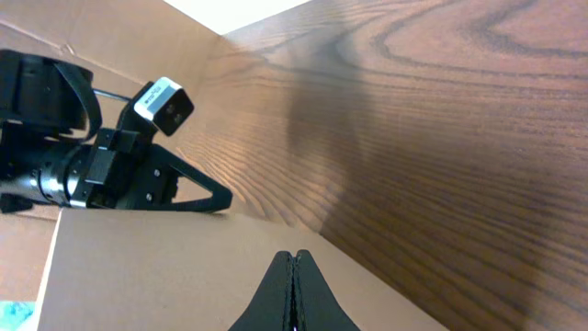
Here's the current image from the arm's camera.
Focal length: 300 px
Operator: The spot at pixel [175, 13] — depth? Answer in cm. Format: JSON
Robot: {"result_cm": 72.4}
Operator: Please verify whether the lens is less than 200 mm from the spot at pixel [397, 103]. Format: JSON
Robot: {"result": false}
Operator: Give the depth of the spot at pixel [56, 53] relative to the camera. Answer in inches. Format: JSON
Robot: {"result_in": 24.2}
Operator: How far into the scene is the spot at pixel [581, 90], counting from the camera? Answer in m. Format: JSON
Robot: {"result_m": 0.188}
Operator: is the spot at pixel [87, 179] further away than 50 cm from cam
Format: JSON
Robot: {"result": false}
